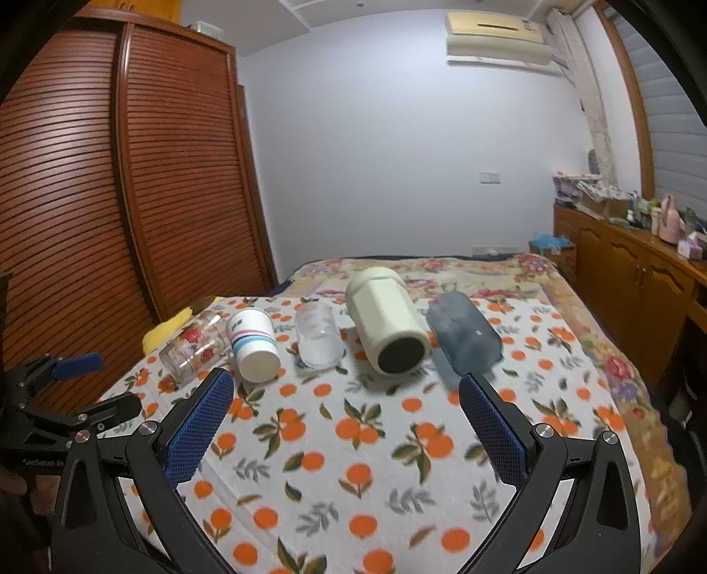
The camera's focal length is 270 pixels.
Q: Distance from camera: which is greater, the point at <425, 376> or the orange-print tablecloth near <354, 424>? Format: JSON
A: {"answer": "point at <425, 376>"}
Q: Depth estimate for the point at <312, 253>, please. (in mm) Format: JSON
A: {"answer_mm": 2471}
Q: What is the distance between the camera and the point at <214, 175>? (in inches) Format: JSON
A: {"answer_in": 40.9}
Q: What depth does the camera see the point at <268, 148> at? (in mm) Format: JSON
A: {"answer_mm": 2126}
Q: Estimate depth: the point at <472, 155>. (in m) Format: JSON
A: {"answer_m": 1.751}
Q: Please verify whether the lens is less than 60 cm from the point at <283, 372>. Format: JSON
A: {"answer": true}
